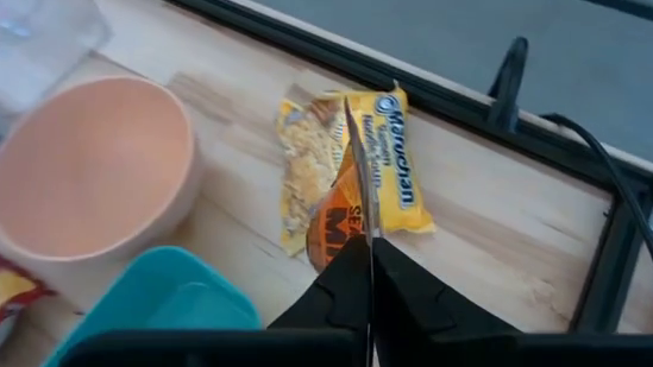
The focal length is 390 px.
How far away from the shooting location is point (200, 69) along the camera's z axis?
0.40m

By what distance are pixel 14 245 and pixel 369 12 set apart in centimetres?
161.8

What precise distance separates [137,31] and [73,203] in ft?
0.71

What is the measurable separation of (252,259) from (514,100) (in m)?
0.25

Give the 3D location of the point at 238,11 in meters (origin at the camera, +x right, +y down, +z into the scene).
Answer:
(-0.093, -0.182, 0.409)

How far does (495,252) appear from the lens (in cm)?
30.1

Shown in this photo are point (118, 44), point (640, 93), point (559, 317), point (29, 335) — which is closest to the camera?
point (559, 317)

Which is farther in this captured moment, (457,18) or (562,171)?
(457,18)

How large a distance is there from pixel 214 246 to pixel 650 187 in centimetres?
34.9

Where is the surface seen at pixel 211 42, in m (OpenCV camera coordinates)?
(-0.124, -0.153, 0.419)

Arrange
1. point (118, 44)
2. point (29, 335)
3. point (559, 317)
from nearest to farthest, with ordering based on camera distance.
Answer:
point (559, 317) → point (29, 335) → point (118, 44)

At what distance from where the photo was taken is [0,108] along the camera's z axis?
1.301 ft

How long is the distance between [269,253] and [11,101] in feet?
1.03

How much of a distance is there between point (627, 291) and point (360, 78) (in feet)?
0.90

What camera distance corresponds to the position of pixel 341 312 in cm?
6.3

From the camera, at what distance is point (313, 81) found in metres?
0.39

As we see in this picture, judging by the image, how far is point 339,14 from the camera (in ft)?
5.36

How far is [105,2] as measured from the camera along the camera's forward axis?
45.8 cm

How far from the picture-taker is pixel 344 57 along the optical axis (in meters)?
0.37

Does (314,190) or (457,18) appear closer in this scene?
(314,190)

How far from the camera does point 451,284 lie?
29.3 cm

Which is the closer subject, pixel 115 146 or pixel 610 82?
pixel 115 146

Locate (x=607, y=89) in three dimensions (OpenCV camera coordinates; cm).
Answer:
(102.6, -34.3, 137.9)
